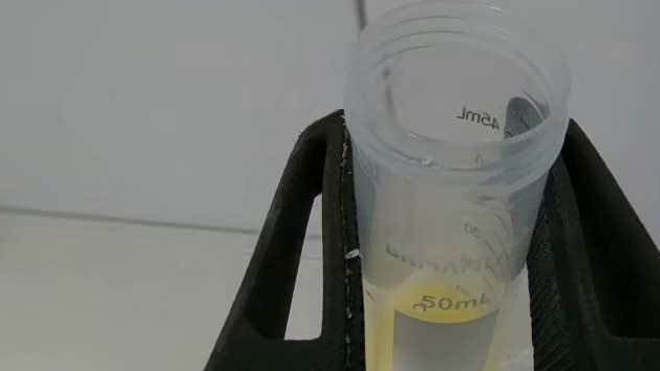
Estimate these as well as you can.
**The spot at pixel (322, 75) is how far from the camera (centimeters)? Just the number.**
39.2

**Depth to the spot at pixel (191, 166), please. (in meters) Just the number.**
0.490

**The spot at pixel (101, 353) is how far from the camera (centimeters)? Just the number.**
50.5

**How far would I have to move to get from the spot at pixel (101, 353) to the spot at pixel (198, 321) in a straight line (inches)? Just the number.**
2.8

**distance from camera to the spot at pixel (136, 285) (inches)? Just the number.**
21.1

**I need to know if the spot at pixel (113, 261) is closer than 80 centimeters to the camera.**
Yes.

